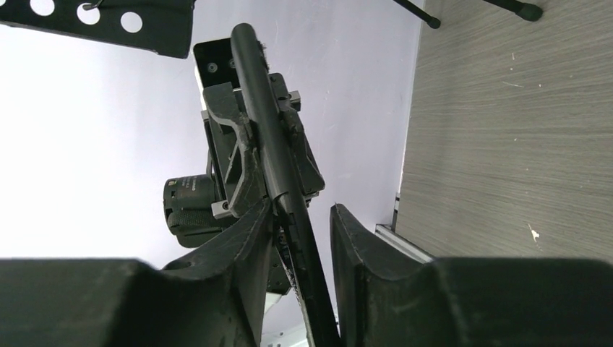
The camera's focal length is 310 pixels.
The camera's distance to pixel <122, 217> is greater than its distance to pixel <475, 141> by 0.155 m.
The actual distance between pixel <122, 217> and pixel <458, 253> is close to 0.651 m.
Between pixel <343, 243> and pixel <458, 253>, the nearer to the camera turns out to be pixel <343, 243>.
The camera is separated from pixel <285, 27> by 0.662 m.
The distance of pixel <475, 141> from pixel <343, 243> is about 0.468 m.
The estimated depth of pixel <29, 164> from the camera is 0.597 m.
